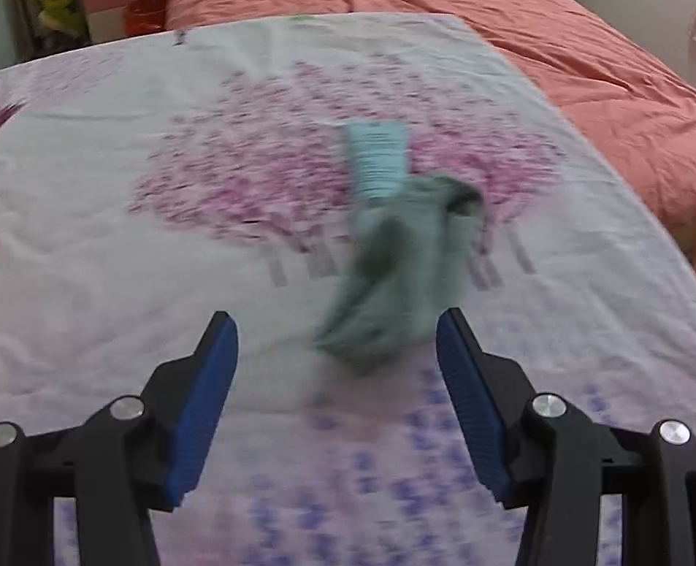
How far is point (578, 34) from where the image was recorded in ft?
3.458

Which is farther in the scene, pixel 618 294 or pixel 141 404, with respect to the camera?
pixel 618 294

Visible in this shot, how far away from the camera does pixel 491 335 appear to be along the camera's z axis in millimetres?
186

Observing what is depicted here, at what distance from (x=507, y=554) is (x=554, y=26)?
4.497 ft

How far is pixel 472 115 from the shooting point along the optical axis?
11.04 inches

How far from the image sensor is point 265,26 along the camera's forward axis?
0.338 m

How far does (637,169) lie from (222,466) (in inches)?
31.91

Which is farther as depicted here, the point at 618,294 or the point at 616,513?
the point at 618,294

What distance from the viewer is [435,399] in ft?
0.552

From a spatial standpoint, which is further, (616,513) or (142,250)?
(142,250)

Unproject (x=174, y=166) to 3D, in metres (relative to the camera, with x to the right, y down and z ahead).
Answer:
(-0.097, -0.063, 0.229)

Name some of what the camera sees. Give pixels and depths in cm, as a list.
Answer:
- table [49, 190]: 21.1 cm

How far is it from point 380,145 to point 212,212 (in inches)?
3.79

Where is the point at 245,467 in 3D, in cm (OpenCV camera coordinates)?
(-3.5, 6.6, 14.8)

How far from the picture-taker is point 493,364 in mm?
95

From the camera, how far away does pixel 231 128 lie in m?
0.252

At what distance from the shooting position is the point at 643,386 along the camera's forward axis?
0.564ft

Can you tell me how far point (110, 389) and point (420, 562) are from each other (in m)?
0.130
